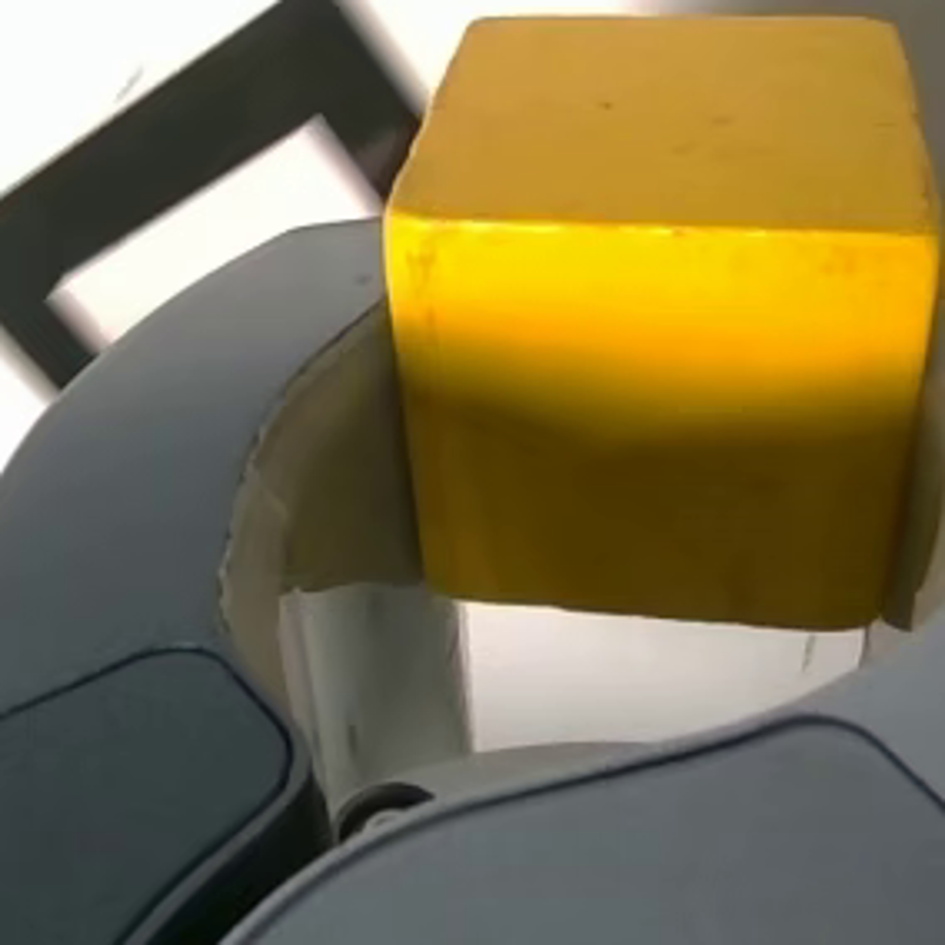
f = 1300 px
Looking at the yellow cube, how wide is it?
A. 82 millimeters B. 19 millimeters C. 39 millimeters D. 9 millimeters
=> C
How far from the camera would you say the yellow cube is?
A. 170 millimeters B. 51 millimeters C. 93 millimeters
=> C
